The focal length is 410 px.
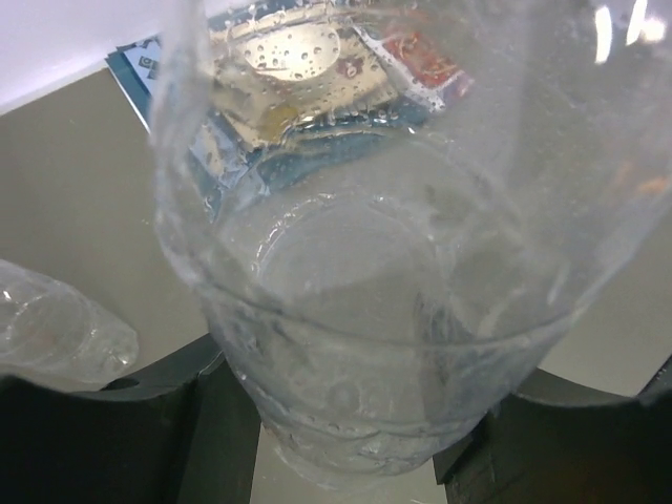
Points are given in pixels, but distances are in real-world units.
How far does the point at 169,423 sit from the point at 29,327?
0.257 m

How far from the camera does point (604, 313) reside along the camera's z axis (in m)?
0.437

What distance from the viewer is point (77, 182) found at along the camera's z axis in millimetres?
466

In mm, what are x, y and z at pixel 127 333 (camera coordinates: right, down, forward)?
(-204, 77, 388)

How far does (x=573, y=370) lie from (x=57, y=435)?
1.528 ft

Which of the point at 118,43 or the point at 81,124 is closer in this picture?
the point at 81,124

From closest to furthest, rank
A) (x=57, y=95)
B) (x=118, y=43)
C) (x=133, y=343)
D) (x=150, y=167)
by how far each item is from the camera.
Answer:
(x=133, y=343)
(x=150, y=167)
(x=57, y=95)
(x=118, y=43)

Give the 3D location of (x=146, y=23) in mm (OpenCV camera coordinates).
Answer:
(-270, -318, 562)

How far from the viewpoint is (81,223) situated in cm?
44.6

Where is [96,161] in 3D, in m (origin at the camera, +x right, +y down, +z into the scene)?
(-0.289, -0.108, 0.479)

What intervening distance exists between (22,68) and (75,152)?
0.141m

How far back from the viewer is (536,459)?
63 mm

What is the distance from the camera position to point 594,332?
0.427 m

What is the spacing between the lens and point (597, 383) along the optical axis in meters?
0.406

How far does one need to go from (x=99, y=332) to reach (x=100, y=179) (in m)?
0.224

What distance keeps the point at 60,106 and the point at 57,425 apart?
1.992 feet

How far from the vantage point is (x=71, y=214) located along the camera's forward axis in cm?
44.9

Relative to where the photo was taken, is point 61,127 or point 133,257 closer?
point 133,257

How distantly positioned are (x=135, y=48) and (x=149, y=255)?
309 mm

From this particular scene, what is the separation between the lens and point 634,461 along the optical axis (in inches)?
1.68

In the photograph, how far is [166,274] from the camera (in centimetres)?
42.7

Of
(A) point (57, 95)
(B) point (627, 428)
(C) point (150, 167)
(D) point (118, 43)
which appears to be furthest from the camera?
(D) point (118, 43)

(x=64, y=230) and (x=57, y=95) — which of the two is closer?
(x=64, y=230)
